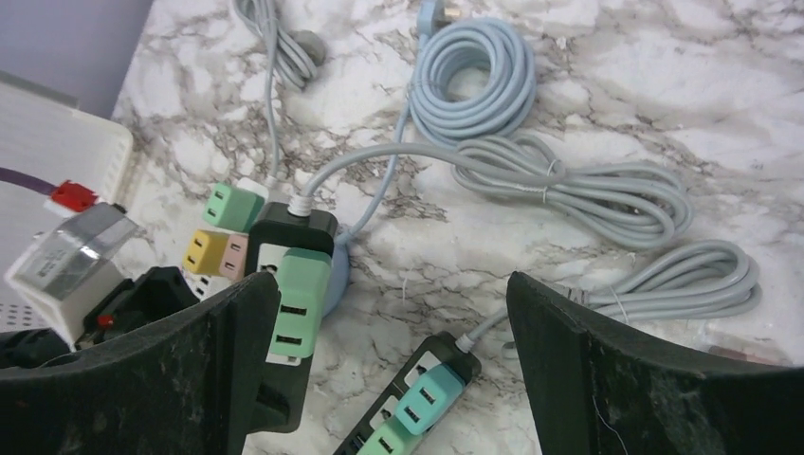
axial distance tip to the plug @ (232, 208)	185 mm
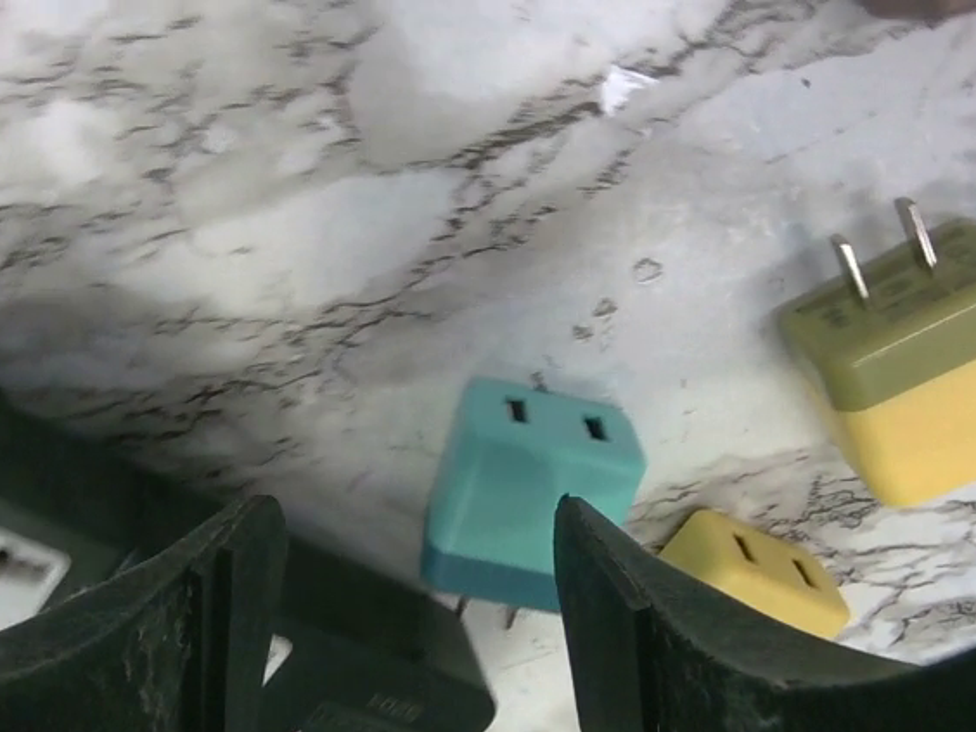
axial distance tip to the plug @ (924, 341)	19 mm
